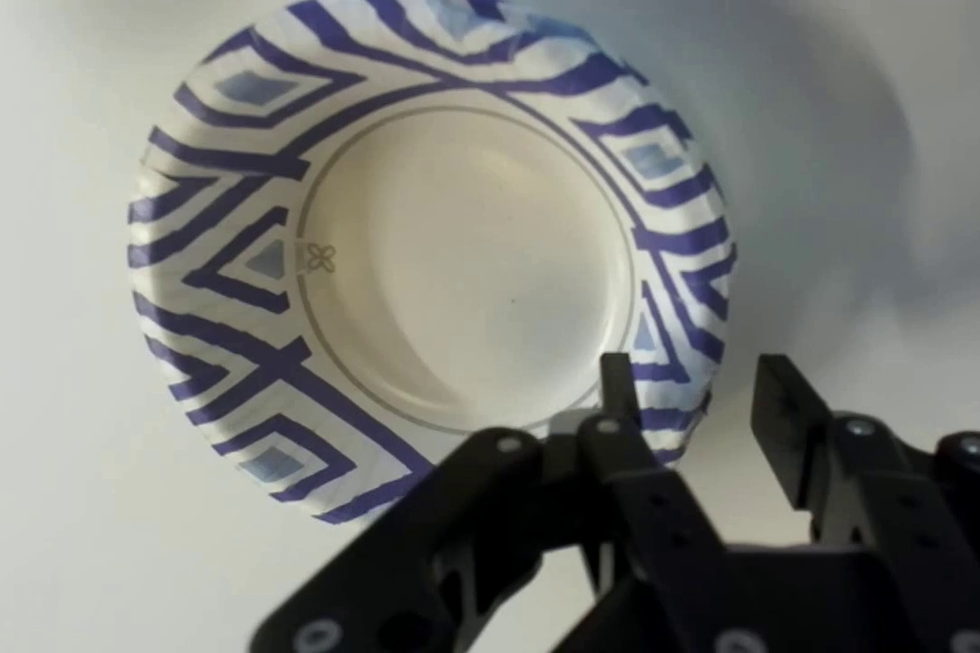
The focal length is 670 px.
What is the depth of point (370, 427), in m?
0.20
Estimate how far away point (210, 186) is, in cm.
16.1
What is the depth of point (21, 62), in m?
0.18
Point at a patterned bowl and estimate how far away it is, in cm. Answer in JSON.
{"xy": [430, 223], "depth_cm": 19.0}
